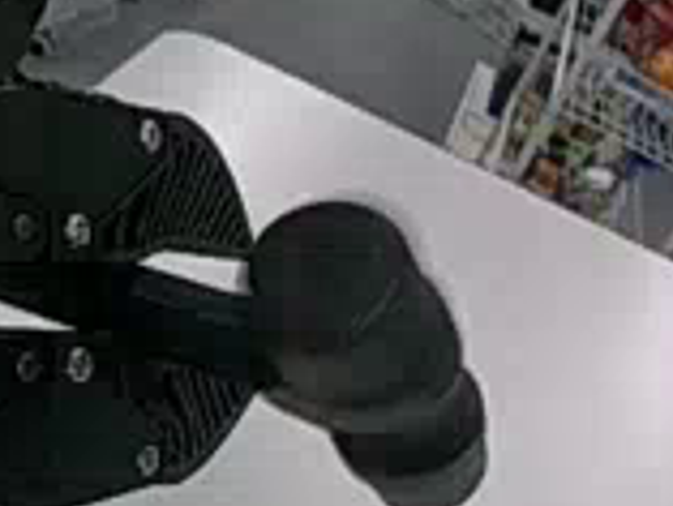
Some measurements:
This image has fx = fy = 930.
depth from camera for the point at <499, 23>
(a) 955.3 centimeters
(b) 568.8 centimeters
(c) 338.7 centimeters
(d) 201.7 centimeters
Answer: (c) 338.7 centimeters
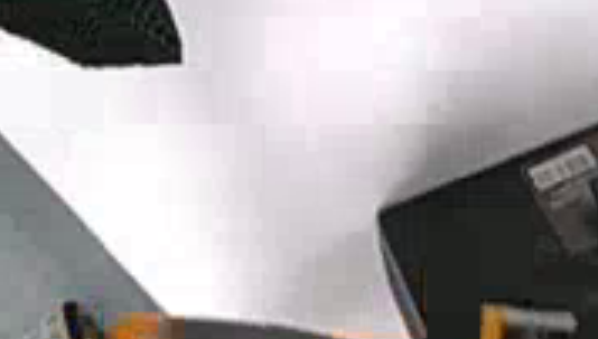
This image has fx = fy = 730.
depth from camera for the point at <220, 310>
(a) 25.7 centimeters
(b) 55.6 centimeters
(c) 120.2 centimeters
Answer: (b) 55.6 centimeters
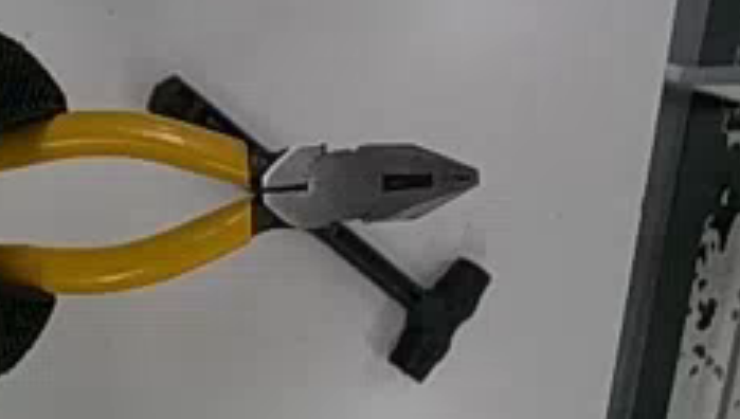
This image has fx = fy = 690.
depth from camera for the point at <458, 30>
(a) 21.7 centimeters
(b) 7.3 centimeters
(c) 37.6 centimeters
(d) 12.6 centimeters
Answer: (c) 37.6 centimeters
